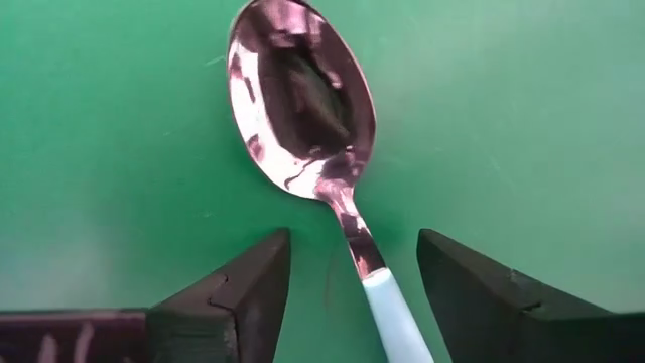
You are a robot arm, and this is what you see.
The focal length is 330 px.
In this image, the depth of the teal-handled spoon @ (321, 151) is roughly 88 mm.
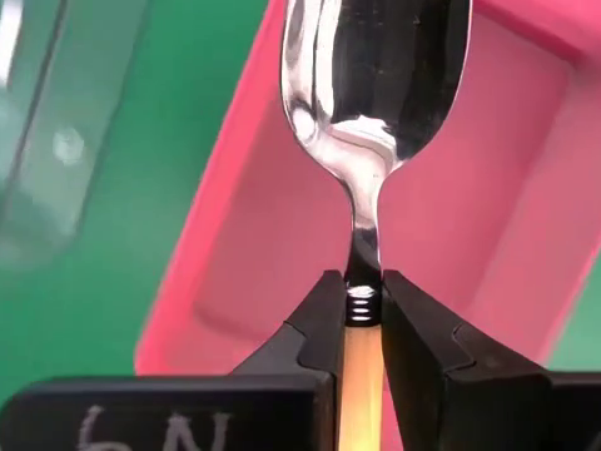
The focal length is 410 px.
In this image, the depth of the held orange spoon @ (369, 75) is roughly 94 mm.
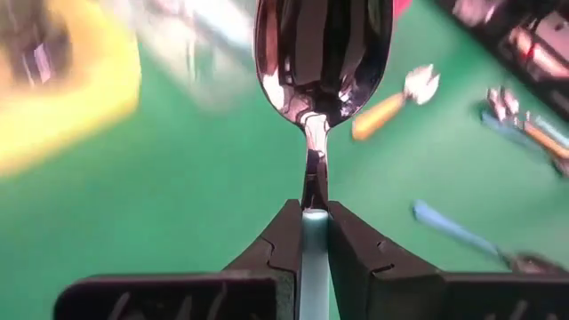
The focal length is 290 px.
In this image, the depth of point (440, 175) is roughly 389 mm.
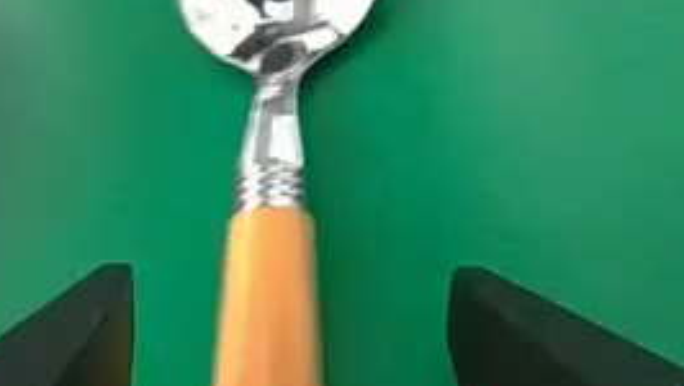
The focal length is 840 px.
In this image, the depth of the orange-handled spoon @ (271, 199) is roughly 126 mm.
